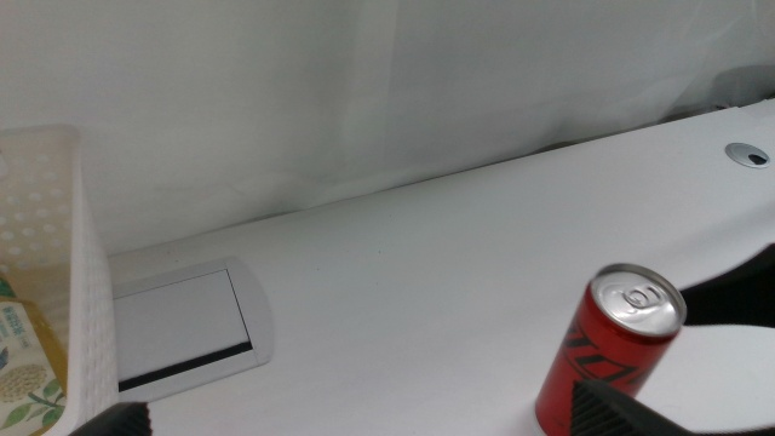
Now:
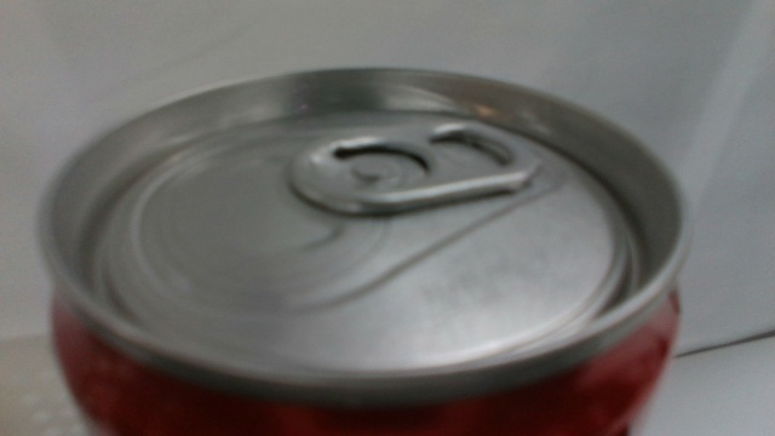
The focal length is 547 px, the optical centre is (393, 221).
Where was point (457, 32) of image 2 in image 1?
out of view
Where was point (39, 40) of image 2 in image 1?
out of view
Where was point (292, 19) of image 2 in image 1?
out of view
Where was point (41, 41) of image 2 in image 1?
out of view
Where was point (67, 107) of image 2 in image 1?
out of view
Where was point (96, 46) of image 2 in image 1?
out of view
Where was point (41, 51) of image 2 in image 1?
out of view
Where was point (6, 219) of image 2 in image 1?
out of view
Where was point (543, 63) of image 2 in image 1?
out of view
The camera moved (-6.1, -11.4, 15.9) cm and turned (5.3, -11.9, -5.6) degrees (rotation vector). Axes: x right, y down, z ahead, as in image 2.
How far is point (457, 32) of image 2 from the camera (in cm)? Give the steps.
In image 1: out of view, so can't triangulate
Depth by eye ≈ 22.1 cm
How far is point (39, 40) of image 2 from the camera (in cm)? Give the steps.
In image 1: out of view, so can't triangulate
Depth by eye ≈ 18.9 cm
